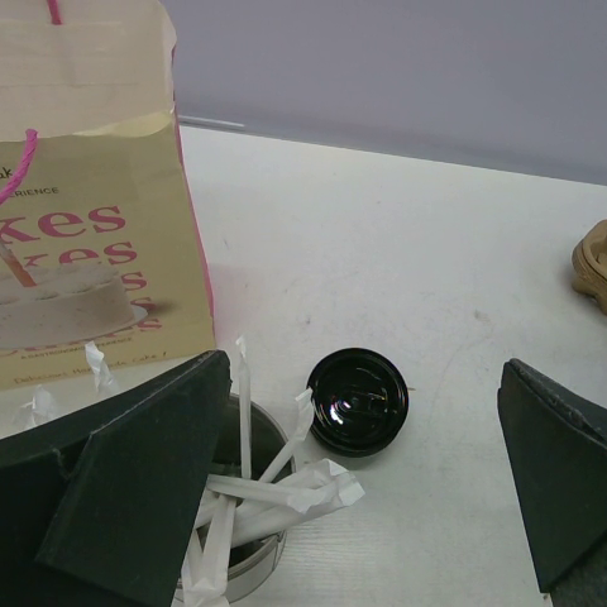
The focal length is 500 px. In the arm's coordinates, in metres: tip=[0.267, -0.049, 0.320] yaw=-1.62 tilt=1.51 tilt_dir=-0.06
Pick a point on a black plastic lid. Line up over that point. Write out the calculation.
Black plastic lid: pixel (358, 386)
Where the gripper would land: (325, 473)
Offset right in the picture ≈ 0.035 m
Offset up in the picture ≈ 0.126 m
Picture right, in the arm's axes = (cos(yaw), sin(yaw)) = (cos(-1.62), sin(-1.62)) = (-0.049, -0.999)
Picture up, in the arm's axes = (-sin(yaw), cos(yaw)) = (0.999, -0.049)
Move = offset right · picture right + offset up · picture up = 0.035 · (-0.049, -0.999) + 0.126 · (0.999, -0.049) = (0.124, -0.041) m
Goal = tip + move = (0.267, -0.049) + (0.124, -0.041) = (0.391, -0.090) m
Distance to move = √(0.124² + (-0.041)²) = 0.131 m
Lined up before moving (within 0.02 m)? 0.131 ≥ 0.02, so no
